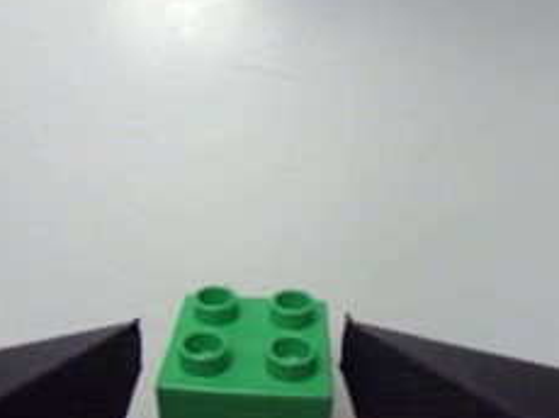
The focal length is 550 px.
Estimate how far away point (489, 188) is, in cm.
15.9
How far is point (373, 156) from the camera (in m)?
0.17
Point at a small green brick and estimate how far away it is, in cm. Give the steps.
Location: (244, 390)
Edges: (162, 371), (329, 378)
Size in the image = sqrt((329 - 162)^2 + (378 - 371)^2) = 167 px
Real size: about 3.8 cm
Distance = focal length * real size / size in the image = 550 * 3.8 / 167 = 12.5 cm
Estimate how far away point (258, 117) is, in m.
0.17
